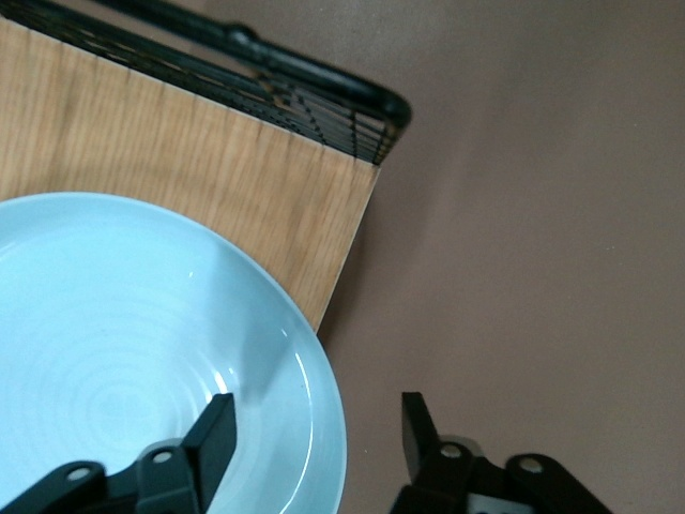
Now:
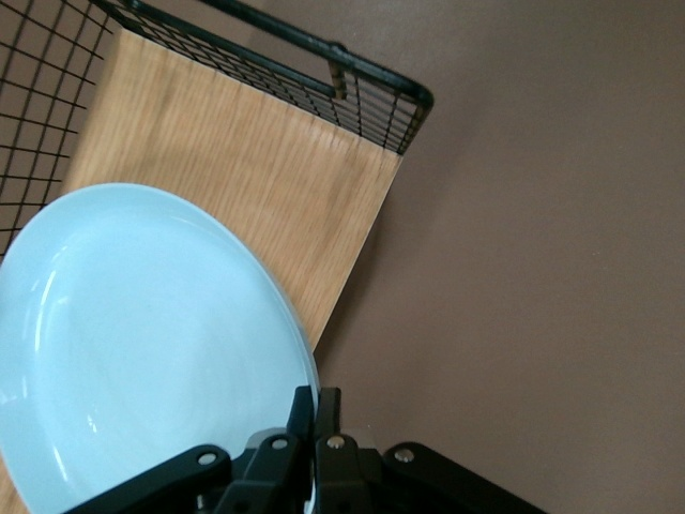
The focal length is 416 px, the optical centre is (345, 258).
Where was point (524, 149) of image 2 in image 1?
[525, 134]
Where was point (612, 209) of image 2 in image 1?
[626, 197]
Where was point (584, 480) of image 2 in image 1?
[603, 492]
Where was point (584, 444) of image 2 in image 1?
[602, 455]
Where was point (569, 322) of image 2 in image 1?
[582, 326]
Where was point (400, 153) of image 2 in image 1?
[377, 164]
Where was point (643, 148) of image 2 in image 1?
[660, 125]
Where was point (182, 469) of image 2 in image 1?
on the gripper
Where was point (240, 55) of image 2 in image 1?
[142, 49]
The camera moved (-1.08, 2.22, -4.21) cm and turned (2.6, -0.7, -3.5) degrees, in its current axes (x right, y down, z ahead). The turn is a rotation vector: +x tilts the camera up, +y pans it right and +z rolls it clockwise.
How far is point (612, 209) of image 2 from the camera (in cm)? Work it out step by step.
Match in image 1: (626, 197)
Lens distortion: small
With the camera's turn undone = (626, 197) rotated by (-2.6, 0.7, 3.5) degrees = (635, 233)
Disparity in y = 233 - 209 = 24 px
Pixels from centre = 233 - 258 = -25 px
Depth = (focal length · move down - pixels from centre · move ahead) / disparity = (416 · 2.22 - (-25) · (-4.21)) / 24 = (923.52 - 105.25) / 24 = 818.27 / 24 = 34.1 cm
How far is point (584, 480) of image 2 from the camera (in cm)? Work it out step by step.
Match in image 1: (603, 492)
Lens distortion: small
With the camera's turn undone = (603, 492) rotated by (-2.6, 0.7, 3.5) degrees = (602, 536)
Disparity in y = 536 - 480 = 56 px
Pixels from centre = 536 - 258 = 278 px
Depth = (focal length · move down - pixels from centre · move ahead) / disparity = (416 · 2.22 - 278 · (-4.21)) / 56 = (923.52 - (-1170.38)) / 56 = 2093.9 / 56 = 37.4 cm
